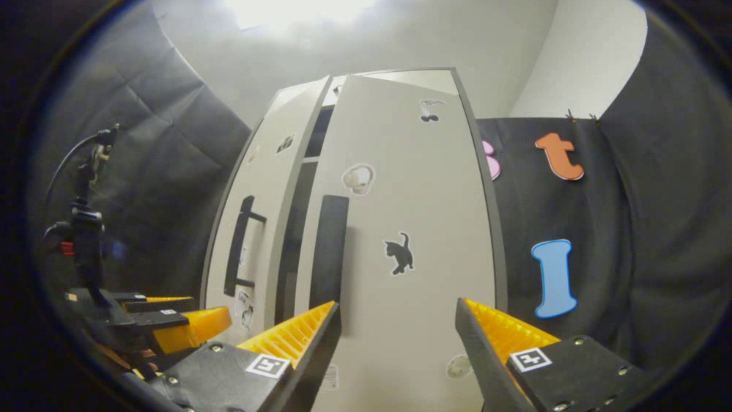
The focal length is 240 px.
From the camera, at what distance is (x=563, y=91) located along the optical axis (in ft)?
3.23

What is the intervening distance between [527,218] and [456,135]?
0.55 m

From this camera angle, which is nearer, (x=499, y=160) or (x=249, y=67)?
(x=499, y=160)

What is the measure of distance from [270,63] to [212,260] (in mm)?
2083

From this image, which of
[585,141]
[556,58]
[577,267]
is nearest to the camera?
[577,267]

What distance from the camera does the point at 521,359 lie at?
5.7 cm

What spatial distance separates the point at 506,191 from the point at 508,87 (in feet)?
5.73

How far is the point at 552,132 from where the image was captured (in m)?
0.76

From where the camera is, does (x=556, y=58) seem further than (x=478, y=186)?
Yes

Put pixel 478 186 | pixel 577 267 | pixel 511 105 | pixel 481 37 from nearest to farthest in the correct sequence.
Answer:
pixel 478 186 → pixel 577 267 → pixel 481 37 → pixel 511 105

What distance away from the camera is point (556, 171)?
2.250 ft

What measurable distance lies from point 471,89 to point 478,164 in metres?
2.06

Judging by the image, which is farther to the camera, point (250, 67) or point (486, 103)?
point (486, 103)

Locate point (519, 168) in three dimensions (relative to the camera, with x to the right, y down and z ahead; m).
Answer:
(0.596, -0.167, 0.763)

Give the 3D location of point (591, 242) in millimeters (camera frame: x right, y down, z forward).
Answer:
(773, 147, 519)

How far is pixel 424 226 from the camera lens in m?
0.30

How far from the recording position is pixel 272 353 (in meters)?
0.08

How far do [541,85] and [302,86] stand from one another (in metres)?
1.90

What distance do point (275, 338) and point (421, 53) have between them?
2.12 m

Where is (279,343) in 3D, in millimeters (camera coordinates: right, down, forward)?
(-45, 77, 92)

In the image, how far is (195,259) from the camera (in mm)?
585

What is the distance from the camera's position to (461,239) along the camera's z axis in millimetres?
283

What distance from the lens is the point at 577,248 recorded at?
54.4 centimetres
